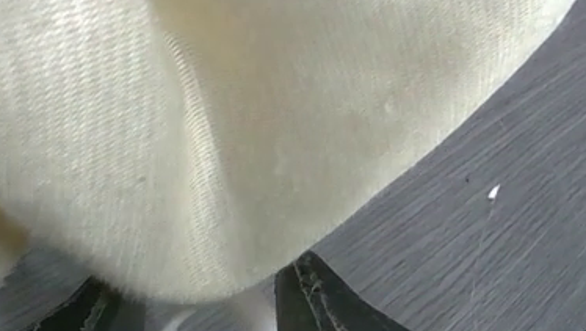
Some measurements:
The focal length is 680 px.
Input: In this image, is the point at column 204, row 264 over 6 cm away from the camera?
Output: yes
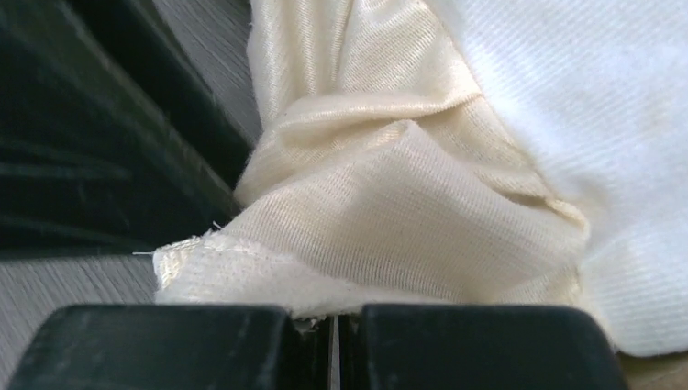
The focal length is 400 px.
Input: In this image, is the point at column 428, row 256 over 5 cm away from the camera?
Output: yes
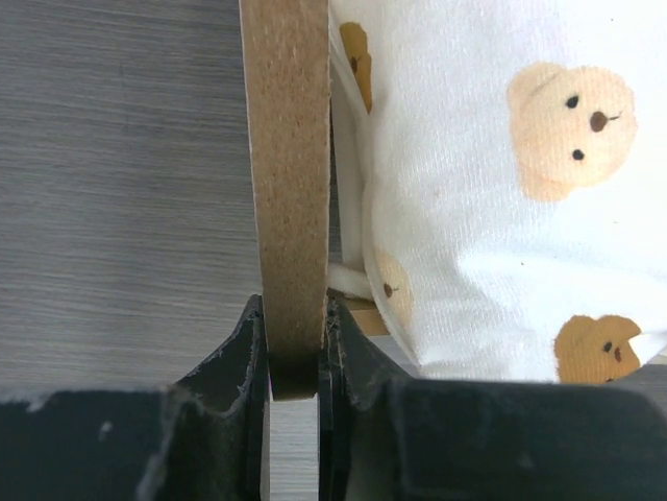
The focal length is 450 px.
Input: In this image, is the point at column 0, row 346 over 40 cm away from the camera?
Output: no
